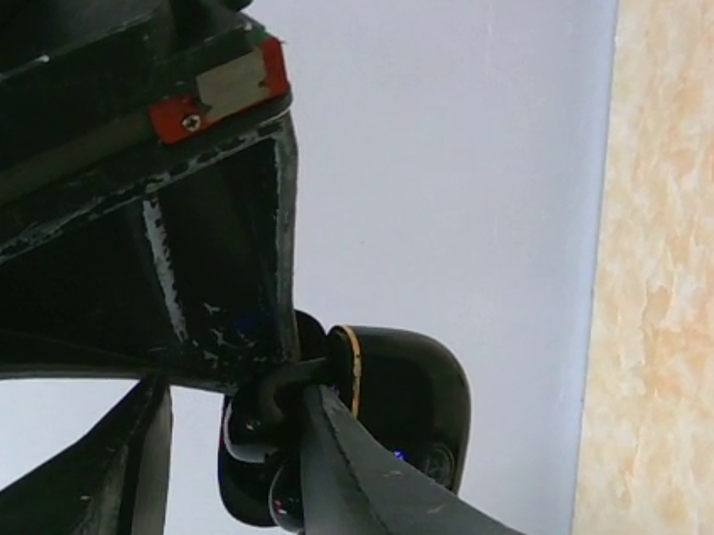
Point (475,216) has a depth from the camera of 65.1 cm.
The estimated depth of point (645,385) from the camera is 56.2 cm.
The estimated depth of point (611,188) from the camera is 62.3 cm.
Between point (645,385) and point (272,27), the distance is 39.8 cm.
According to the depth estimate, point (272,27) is 61.0 cm from the camera.
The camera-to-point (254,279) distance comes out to 13.7 cm.
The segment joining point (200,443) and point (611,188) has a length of 39.3 cm.
